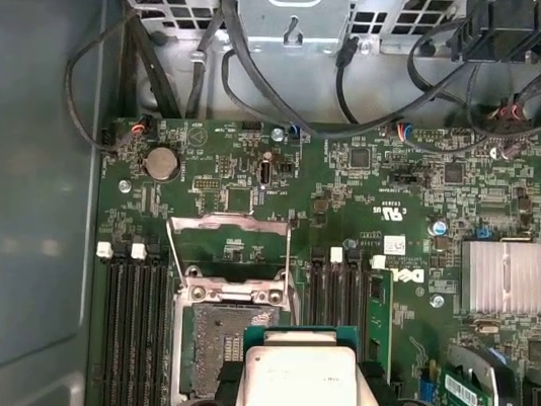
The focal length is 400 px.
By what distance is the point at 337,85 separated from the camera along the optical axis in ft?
0.855

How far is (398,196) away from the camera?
0.247 metres

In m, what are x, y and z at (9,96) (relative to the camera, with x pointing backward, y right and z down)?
(-0.178, -0.114, -0.046)

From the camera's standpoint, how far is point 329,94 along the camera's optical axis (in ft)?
0.879

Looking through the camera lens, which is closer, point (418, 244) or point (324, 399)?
point (324, 399)

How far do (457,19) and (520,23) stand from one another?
7.1cm

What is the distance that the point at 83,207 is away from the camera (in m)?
0.241

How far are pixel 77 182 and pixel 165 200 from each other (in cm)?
5.1

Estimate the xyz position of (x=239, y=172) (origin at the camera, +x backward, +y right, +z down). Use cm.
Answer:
(-25.3, -1.9, -1.9)

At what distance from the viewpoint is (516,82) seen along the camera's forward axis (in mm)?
239

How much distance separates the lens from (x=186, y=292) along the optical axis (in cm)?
24.1

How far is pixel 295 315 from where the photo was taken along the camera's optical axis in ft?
0.782

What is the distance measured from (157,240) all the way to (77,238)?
0.045 meters

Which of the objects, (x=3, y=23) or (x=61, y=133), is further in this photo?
(x=61, y=133)

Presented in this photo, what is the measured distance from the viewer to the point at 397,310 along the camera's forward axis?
23.9 centimetres

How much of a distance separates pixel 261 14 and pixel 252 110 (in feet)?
0.157

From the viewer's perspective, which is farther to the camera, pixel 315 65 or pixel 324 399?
pixel 315 65
